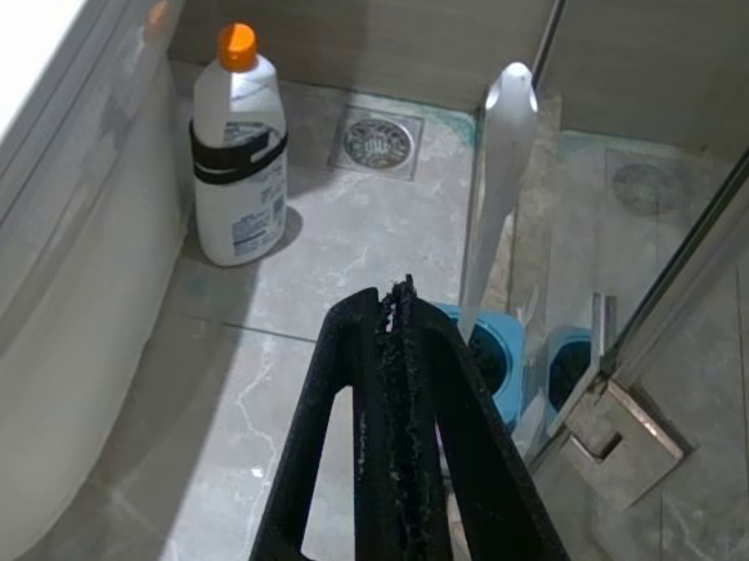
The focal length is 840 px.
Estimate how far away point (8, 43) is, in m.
0.398
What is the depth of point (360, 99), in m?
0.964
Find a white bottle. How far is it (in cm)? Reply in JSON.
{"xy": [237, 157], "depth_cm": 71.0}
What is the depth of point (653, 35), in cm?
80.9
